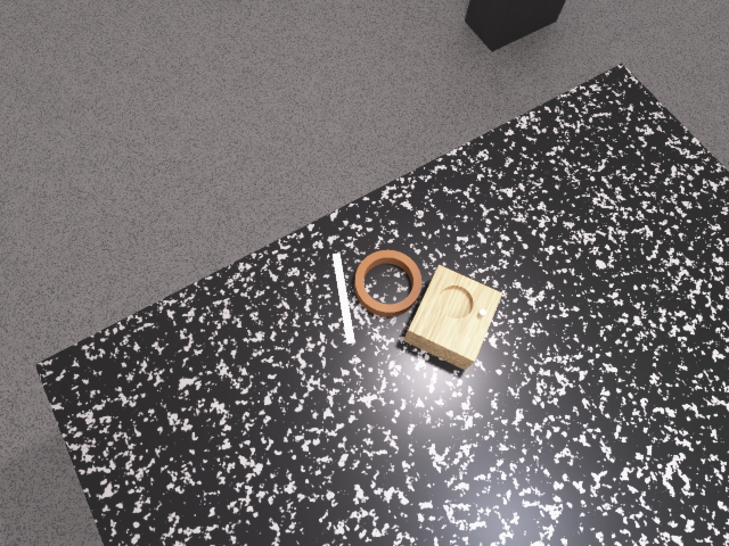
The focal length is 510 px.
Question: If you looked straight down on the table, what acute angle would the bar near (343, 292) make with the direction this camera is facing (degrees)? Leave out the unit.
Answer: 15

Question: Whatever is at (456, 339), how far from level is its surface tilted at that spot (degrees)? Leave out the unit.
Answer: 0

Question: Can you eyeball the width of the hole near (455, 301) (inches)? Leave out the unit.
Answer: 2.0

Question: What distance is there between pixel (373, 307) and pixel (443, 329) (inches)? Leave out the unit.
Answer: 4.4

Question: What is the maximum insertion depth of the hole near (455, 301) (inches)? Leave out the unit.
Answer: 0.5

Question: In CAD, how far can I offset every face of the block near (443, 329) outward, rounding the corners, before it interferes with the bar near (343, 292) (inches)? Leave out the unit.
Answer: 2.9

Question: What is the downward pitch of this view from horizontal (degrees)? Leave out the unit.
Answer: 68

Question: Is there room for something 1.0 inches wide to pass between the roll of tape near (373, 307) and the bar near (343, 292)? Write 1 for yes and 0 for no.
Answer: 0

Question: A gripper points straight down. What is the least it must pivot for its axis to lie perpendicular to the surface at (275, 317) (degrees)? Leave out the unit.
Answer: 0

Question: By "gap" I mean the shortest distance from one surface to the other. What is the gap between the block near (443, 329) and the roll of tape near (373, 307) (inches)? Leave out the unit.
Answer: 0.3

